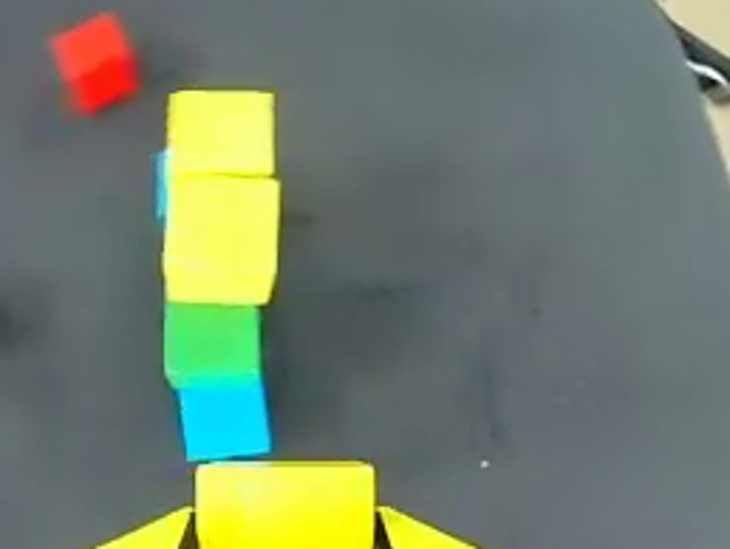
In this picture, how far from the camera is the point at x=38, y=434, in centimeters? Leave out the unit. 21.0
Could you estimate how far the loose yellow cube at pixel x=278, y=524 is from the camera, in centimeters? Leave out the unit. 10.6
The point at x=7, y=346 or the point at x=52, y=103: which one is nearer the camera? point at x=7, y=346
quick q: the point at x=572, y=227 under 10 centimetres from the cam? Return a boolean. false
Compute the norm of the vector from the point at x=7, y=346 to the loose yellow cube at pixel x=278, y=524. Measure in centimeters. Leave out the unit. 17.7
